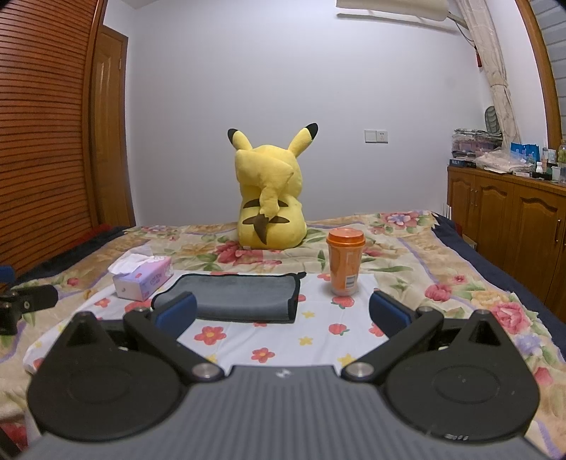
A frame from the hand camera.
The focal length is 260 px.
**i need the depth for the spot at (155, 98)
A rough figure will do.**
1.72 m

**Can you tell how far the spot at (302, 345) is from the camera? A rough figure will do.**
0.40 m

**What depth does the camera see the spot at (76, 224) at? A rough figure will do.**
0.84 m

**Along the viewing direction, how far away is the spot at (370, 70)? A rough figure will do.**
1.56 m

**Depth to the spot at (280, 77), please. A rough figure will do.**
1.63 m

